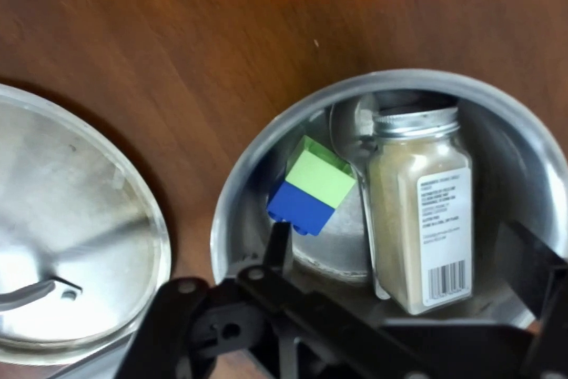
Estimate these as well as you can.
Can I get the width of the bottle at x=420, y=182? 0.051 m
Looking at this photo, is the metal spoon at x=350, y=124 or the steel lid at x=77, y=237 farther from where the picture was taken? the steel lid
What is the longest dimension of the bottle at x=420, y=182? 0.103 m
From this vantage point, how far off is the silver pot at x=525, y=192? 0.183 m
